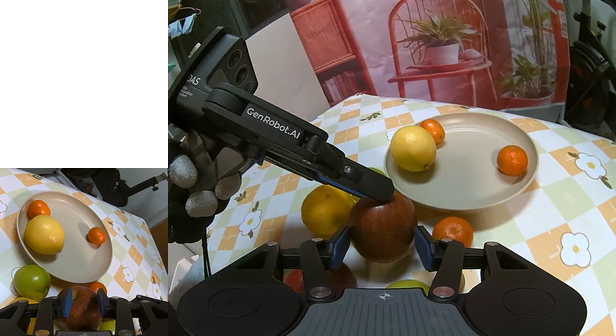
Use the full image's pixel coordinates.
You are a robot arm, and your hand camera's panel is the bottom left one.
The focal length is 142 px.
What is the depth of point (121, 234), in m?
0.396
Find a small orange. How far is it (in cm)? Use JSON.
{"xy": [39, 210], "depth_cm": 21.5}
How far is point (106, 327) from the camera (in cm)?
17.6
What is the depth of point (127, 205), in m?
1.346
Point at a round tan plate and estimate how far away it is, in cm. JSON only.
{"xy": [86, 266], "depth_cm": 26.1}
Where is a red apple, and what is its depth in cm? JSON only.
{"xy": [85, 312], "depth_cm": 14.3}
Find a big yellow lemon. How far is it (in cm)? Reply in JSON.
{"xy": [44, 234], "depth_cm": 18.1}
